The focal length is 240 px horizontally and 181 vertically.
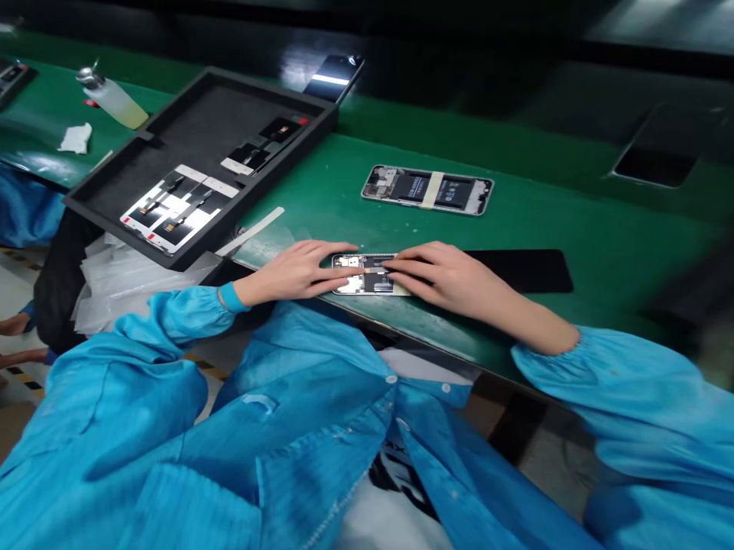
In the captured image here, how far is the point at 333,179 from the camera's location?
38.0 centimetres

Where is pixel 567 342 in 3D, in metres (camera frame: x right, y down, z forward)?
(0.175, 0.083, 0.290)

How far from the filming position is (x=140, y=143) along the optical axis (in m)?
0.319

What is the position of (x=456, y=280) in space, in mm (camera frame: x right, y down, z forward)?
(84, 7, 278)

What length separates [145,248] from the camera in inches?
11.19

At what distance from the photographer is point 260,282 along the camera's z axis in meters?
0.288

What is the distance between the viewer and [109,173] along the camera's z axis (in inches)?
12.16

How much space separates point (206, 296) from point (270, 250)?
130 millimetres

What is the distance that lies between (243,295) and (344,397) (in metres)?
0.216

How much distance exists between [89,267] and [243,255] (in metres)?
0.468

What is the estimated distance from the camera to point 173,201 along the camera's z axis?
1.012 ft

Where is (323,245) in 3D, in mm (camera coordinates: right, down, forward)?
(-56, -51, 308)

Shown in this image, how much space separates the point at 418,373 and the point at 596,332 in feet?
1.005

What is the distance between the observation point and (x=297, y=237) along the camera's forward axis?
35.1cm

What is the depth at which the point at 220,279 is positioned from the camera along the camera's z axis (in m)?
0.353

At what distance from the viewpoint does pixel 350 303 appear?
1.125ft

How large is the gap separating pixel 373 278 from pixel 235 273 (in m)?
0.218
